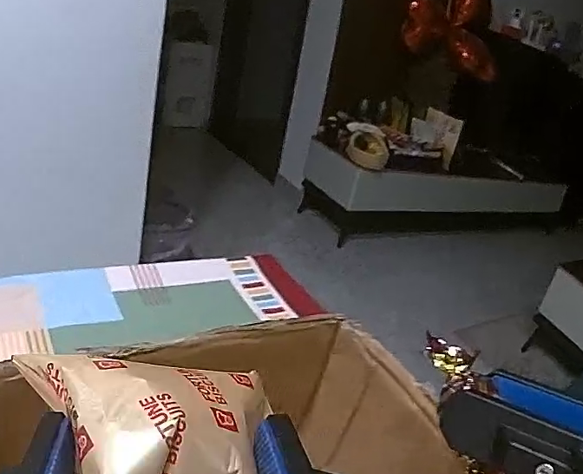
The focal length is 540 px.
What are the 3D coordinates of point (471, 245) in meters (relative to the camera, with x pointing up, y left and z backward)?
(-0.027, -1.025, -2.903)

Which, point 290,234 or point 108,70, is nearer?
point 108,70

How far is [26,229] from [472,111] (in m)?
2.417

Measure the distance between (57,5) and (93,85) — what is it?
22.2 cm

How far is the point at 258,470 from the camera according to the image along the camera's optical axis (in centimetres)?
11.0

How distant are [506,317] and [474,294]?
0.617 ft

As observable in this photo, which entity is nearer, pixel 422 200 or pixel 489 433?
pixel 489 433

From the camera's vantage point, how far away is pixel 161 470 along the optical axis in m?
0.097

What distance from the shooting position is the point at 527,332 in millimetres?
2225

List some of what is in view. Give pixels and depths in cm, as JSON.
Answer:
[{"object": "open cardboard box", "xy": [370, 397], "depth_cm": 29.4}]

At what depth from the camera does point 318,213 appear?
2.751 metres

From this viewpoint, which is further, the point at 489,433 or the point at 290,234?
the point at 290,234

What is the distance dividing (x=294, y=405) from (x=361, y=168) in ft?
6.671

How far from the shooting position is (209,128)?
12.005ft

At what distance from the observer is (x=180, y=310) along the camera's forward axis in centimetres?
53.4

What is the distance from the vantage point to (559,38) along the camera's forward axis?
10.162 feet

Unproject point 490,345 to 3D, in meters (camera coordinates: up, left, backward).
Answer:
(-0.410, -0.830, -2.049)

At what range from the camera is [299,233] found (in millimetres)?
2493
